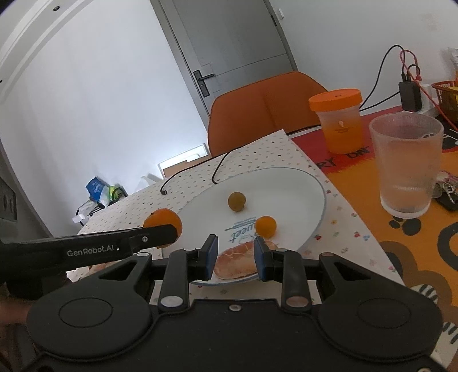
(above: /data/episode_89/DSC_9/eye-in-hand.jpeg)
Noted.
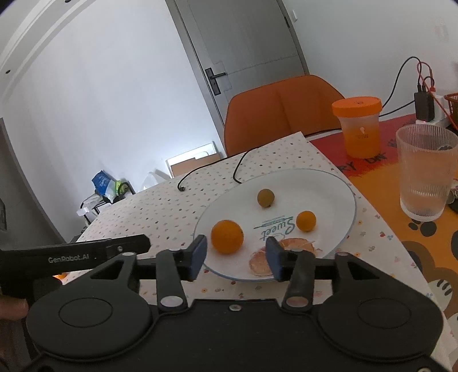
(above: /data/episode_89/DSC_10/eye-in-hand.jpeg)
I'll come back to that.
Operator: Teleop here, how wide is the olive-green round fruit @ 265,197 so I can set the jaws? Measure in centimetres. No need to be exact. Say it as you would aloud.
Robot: Three centimetres
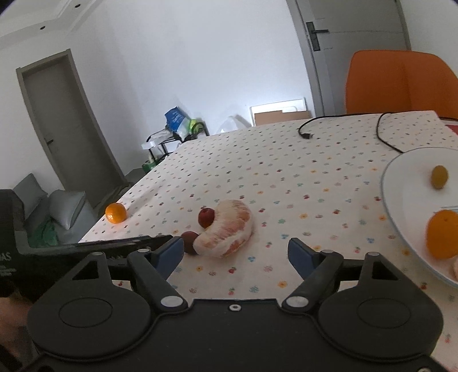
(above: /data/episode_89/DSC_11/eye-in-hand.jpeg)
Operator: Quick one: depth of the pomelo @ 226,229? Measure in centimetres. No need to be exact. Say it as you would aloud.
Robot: Twenty-one centimetres
